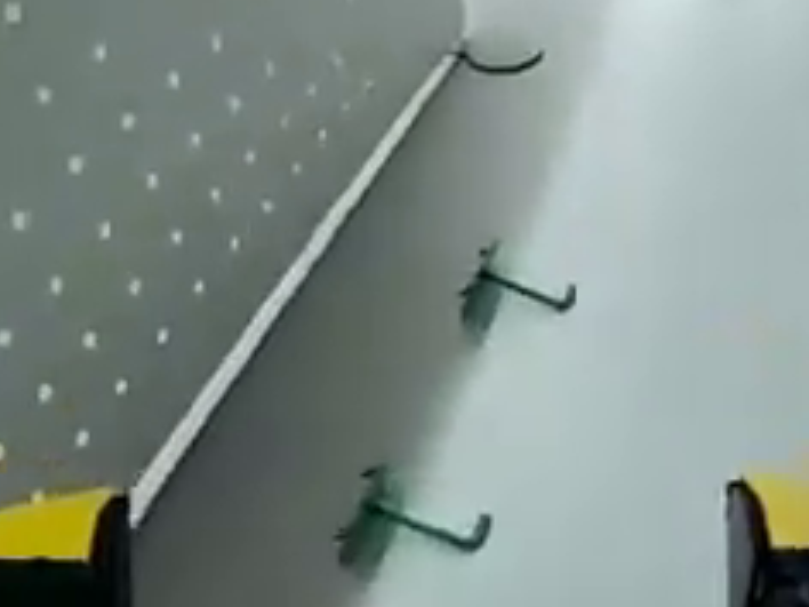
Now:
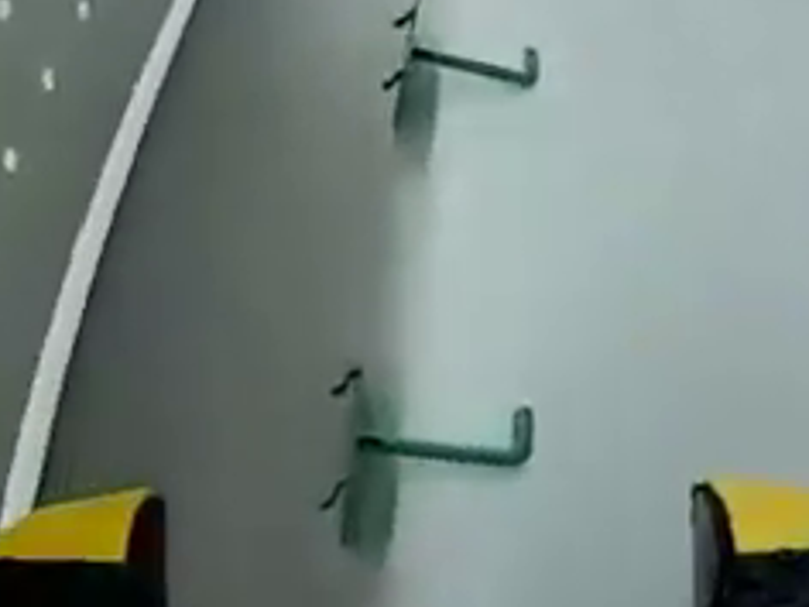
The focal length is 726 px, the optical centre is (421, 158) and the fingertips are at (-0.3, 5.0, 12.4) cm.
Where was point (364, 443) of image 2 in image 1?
[373, 509]
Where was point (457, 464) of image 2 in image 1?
[432, 538]
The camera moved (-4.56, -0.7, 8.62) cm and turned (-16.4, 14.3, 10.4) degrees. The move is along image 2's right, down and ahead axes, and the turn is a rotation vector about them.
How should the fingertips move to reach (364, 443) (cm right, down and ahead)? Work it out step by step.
In image 1: (373, 509)
Lens distortion: too large to triangulate
Depth ≈ 15.9 cm
Right of the camera ≈ -1.3 cm
Down from the camera ≈ 6.6 cm
From the fingertips = (right, down, depth) - fingertips = (-1.3, 6.6, 15.9) - (-0.3, 5.0, 12.4) = (-1.0, 1.6, 3.5) cm
Between the fingers? no
